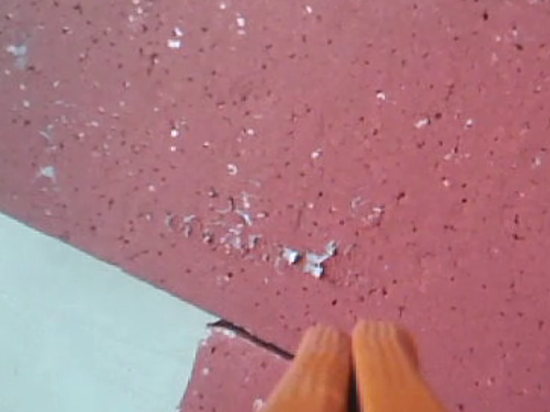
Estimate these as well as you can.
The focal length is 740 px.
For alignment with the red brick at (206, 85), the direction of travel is left.
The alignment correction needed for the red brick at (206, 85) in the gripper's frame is 4.4 cm left and 2.1 cm up.
